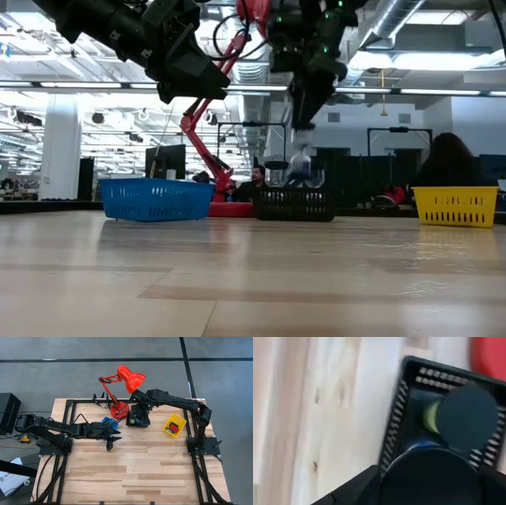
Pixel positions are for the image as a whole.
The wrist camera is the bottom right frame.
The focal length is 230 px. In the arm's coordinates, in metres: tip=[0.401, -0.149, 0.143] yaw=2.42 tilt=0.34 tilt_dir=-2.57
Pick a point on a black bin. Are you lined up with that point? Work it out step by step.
Black bin: at (394, 429)
Where the gripper would land: (430, 475)
Error right in the picture ~ -0.014 m
Error up in the picture ~ 0.022 m
Picture right, in the arm's axes = (cos(yaw), sin(yaw)) = (cos(2.42), sin(2.42)) = (-0.751, 0.661)
Picture up, in the arm's axes = (-sin(yaw), cos(yaw)) = (-0.661, -0.751)
Move = error right * picture right + error up * picture up = -0.014 * (-0.751, 0.661) + 0.022 * (-0.661, -0.751) = (-0.004, -0.026) m
Goal = tip + move = (0.401, -0.149) + (-0.004, -0.026) = (0.397, -0.175) m
Distance to move = sqrt((-0.004)**2 + (-0.026)**2) = 0.026 m
Lined up (within 0.02 m)? 0.026 >= 0.02, so no
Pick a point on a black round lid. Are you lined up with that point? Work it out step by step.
Black round lid: at (429, 498)
Where the gripper would land: (430, 475)
Error right in the picture ~ -0.003 m
Error up in the picture ~ -0.007 m
Picture right, in the arm's axes = (cos(yaw), sin(yaw)) = (cos(2.42), sin(2.42)) = (-0.751, 0.661)
Picture up, in the arm's axes = (-sin(yaw), cos(yaw)) = (-0.661, -0.751)
Move = error right * picture right + error up * picture up = -0.003 * (-0.751, 0.661) + (-0.007) * (-0.661, -0.751) = (0.007, 0.003) m
Goal = tip + move = (0.401, -0.149) + (0.007, 0.003) = (0.408, -0.146) m
Distance to move = sqrt(0.007**2 + 0.003**2) = 0.008 m
Lined up (within 0.02 m)? 0.008 < 0.02, so yes
